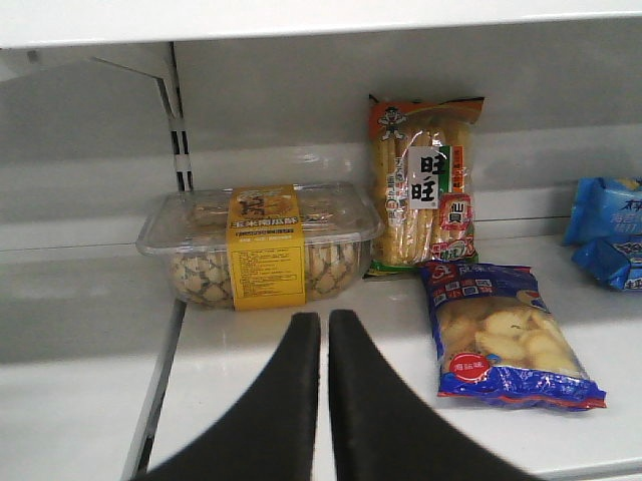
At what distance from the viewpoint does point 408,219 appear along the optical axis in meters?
0.56

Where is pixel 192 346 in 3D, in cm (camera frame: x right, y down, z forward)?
(-12.2, 11.3, 46.4)

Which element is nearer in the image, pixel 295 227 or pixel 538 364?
pixel 538 364

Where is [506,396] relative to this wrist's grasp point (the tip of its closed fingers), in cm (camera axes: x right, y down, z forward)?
(13.5, 9.5, 24.7)

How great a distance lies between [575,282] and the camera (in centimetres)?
55.5

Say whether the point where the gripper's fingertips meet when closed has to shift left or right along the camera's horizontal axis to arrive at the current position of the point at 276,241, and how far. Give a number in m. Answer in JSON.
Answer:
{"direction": "left", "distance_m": 0.044}

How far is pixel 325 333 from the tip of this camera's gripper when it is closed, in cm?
34.9

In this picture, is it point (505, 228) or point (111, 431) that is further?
point (505, 228)

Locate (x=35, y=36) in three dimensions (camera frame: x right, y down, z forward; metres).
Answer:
(-0.112, -0.074, 0.194)

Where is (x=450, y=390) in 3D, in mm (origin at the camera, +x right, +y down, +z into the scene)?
(96, 123, 372)

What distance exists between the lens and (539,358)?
39.0 centimetres

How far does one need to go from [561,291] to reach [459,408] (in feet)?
0.74

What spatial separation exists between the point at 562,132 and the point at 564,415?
0.37 metres

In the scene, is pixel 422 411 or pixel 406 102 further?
pixel 406 102

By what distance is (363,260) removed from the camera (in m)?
0.53

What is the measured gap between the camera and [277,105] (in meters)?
0.57

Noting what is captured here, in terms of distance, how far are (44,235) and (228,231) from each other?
292mm

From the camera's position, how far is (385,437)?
0.223 feet

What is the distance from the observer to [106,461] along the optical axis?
35.7cm

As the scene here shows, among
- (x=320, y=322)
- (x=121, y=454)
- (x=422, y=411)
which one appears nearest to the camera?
(x=422, y=411)

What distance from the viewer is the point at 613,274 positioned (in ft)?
1.68

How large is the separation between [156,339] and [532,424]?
339 millimetres

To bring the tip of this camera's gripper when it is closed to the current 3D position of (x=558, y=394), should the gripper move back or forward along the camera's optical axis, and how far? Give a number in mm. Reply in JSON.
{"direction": "forward", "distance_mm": 243}

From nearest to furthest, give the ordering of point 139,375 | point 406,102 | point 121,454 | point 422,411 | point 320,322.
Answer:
point 422,411
point 320,322
point 121,454
point 139,375
point 406,102

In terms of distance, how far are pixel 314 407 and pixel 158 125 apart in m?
0.54

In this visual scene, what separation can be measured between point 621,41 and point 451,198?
271 mm

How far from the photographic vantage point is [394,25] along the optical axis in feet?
0.66
